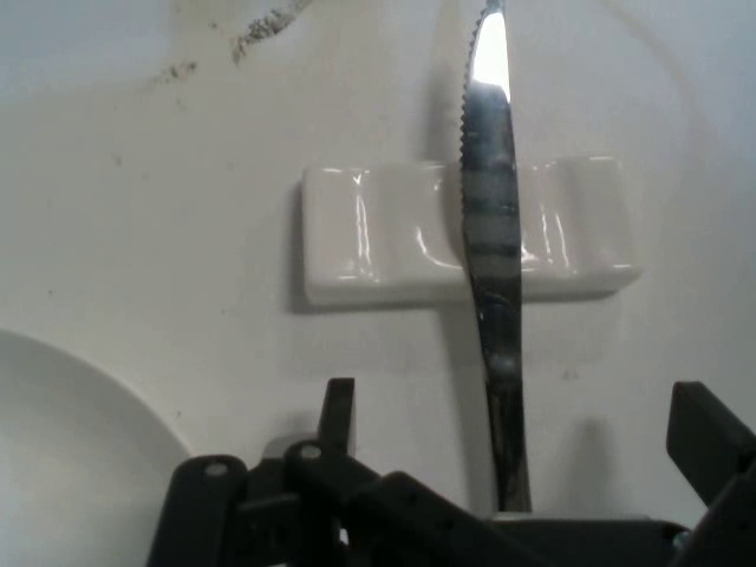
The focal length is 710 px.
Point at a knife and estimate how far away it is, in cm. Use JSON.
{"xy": [489, 165], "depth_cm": 20.5}
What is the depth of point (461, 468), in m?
0.21
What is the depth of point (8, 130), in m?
0.22
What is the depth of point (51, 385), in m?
0.19
